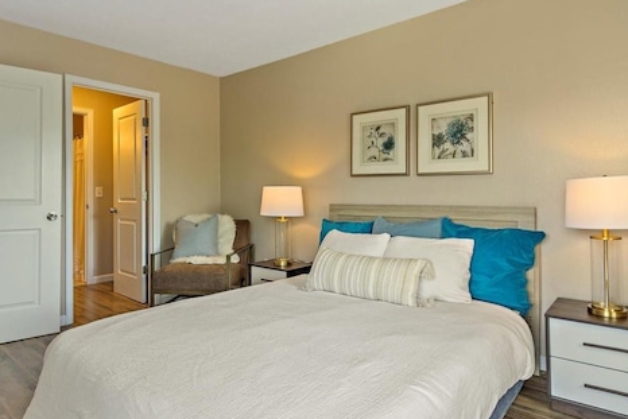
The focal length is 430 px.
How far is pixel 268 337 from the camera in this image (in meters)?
1.73

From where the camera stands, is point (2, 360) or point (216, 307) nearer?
point (216, 307)

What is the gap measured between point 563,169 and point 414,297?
120 cm

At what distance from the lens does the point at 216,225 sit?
412cm

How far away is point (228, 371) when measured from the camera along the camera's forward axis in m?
1.40

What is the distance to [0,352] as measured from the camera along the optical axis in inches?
120

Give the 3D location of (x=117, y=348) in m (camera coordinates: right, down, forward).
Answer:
(-0.73, 0.52, 1.60)

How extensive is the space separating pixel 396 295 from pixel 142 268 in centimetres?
299

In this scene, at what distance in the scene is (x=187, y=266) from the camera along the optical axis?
12.3ft

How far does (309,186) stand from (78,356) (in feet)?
8.33

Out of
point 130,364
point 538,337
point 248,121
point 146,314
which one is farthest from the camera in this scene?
point 248,121

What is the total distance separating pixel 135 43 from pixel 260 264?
2.24 meters

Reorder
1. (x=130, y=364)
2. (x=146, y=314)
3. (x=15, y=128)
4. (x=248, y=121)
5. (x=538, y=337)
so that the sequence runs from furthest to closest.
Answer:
(x=248, y=121) > (x=15, y=128) > (x=538, y=337) > (x=146, y=314) > (x=130, y=364)

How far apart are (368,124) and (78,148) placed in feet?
14.0

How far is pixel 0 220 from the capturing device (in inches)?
126

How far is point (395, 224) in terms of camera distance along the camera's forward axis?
3.00 metres

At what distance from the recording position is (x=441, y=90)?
2996 millimetres

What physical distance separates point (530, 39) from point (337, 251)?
178cm

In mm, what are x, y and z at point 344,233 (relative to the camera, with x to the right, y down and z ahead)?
(213, 169, 2949)

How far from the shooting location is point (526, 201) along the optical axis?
8.62 ft

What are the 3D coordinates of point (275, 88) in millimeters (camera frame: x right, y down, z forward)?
(-372, -1183, 4161)
